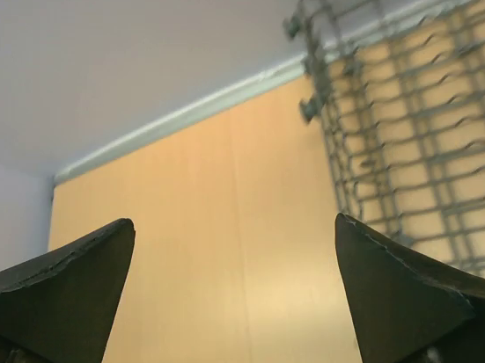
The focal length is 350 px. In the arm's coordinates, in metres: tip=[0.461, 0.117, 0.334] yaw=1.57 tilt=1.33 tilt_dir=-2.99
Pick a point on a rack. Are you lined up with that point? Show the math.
Rack: at (416, 102)
Where the gripper would land if it went straight down: (386, 288)
Offset right in the picture ≈ 0.072 m
Offset up in the picture ≈ 0.206 m
Picture right, in the arm's axes = (cos(yaw), sin(yaw)) = (cos(1.57), sin(1.57)) = (0.001, 1.000)
Picture up, in the arm's axes = (-sin(yaw), cos(yaw)) = (-1.000, 0.001)
Move = offset right * picture right + offset up * picture up = 0.072 * (0.001, 1.000) + 0.206 * (-1.000, 0.001) = (-0.206, 0.072) m
New position = tip + move = (0.461, 0.117) + (-0.206, 0.072) = (0.255, 0.189) m
Length of the move = sqrt((-0.206)^2 + 0.072^2) = 0.218 m
Lined up (within 0.02 m)? 0.218 >= 0.02, so no
